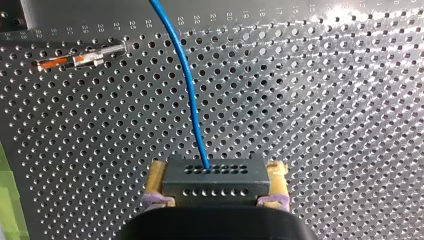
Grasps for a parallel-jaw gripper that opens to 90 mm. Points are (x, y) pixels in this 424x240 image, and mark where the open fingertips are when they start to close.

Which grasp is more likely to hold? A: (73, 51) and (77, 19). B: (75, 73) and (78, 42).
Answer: B

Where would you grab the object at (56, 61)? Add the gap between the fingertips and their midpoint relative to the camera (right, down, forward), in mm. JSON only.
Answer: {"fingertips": [[69, 38], [73, 79]], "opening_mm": 33, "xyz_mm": [-118, -57, 252]}

